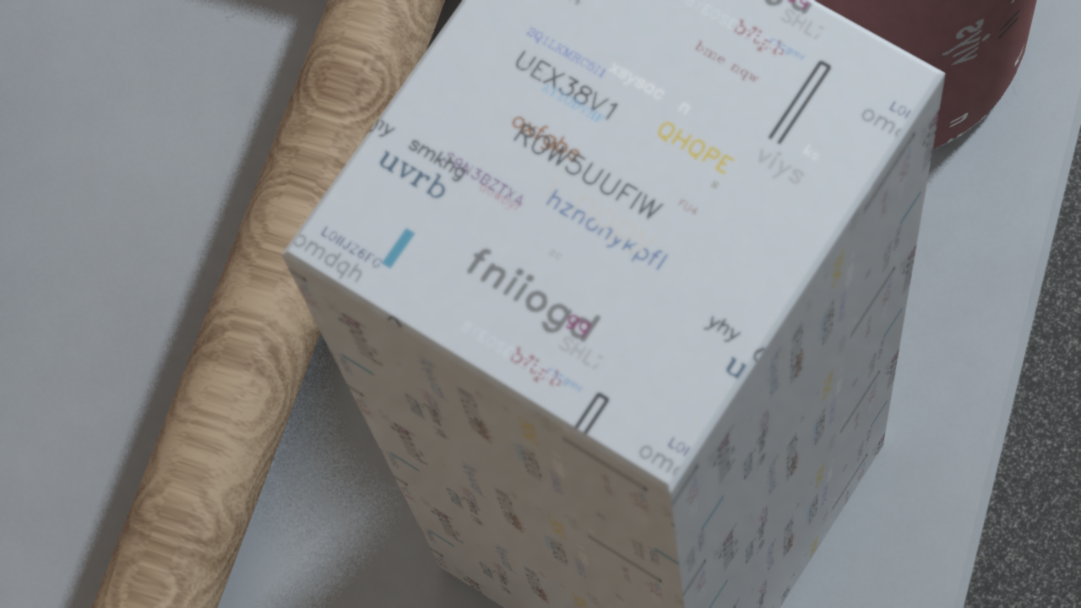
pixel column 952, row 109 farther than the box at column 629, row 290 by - 7.7 inches.
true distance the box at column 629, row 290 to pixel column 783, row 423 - 2.4 inches.
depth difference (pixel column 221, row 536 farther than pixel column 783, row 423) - 5.2 inches.
